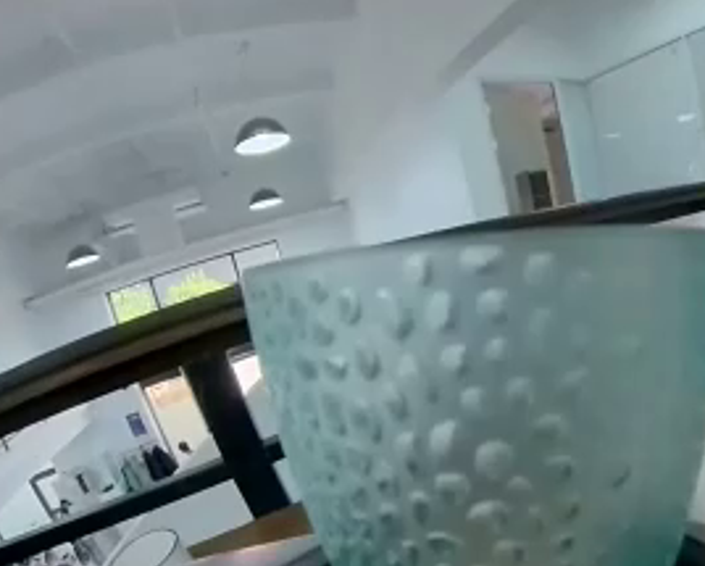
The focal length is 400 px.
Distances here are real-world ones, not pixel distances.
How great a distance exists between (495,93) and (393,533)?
13.467ft

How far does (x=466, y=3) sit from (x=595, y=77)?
227.4 centimetres

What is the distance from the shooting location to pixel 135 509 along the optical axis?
0.520m

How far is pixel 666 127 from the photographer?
291.9cm

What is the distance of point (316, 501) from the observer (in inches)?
3.06

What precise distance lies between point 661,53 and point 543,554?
14.603ft

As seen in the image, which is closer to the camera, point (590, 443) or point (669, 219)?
point (590, 443)

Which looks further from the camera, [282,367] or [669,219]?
[669,219]

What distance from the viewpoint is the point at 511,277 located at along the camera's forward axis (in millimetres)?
49

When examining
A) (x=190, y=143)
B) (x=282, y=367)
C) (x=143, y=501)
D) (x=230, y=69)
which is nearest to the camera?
(x=282, y=367)

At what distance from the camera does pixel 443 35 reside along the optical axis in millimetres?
2622

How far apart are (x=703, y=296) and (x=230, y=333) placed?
0.539m

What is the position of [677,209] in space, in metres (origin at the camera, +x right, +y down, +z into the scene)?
(0.751, -0.210, 0.742)

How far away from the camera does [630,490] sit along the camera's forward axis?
1.97 inches

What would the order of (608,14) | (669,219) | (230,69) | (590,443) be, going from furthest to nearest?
1. (230,69)
2. (608,14)
3. (669,219)
4. (590,443)

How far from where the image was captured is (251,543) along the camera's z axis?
42.6cm

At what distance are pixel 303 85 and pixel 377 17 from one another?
4.438 ft

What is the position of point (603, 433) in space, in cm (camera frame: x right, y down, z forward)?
(3.7, 2.3, 4.9)

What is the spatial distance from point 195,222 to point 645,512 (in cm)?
630.5

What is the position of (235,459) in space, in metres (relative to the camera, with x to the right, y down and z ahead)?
(-0.173, 0.237, 0.542)

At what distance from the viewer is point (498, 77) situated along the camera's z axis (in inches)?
132.57

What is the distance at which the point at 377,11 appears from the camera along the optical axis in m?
3.338

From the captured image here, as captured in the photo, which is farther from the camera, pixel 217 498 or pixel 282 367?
pixel 217 498
